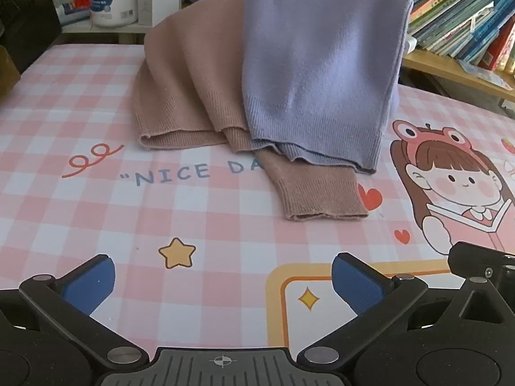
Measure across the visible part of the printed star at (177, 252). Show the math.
Physical size ≈ 2.5 cm
Edges: (159, 254), (194, 252)
Apparent size = √((194 - 159)² + (254 - 252)²) = 35 px
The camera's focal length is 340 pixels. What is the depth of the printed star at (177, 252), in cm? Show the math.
Distance = focal length × physical size / apparent size = 340 × 2.5 / 35 = 24.3 cm
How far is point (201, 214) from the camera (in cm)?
25.6
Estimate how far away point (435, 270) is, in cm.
23.4
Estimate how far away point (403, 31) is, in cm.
27.6
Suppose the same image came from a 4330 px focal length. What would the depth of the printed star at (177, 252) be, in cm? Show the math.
Distance = focal length × physical size / apparent size = 4330 × 2.5 / 35 = 309.3 cm
